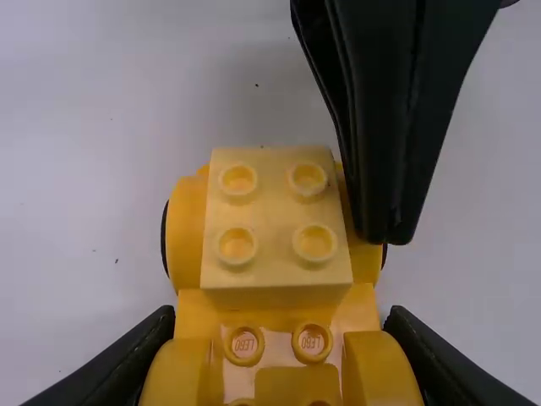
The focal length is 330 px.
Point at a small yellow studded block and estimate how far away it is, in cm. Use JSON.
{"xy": [275, 240], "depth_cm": 7.3}
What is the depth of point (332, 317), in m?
0.08
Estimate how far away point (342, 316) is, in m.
0.08
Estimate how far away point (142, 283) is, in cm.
10.6
